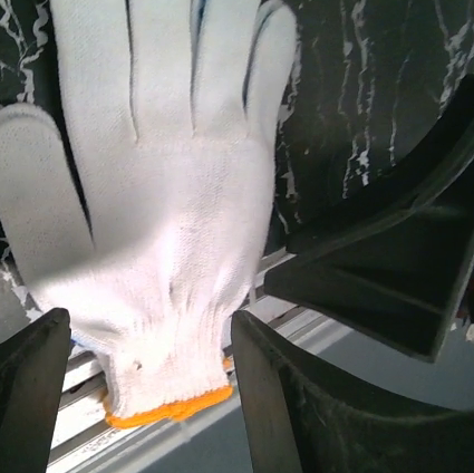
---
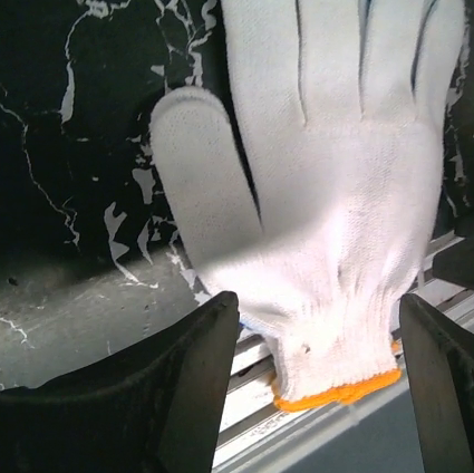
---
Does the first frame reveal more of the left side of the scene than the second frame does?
No.
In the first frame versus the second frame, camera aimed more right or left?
Right.
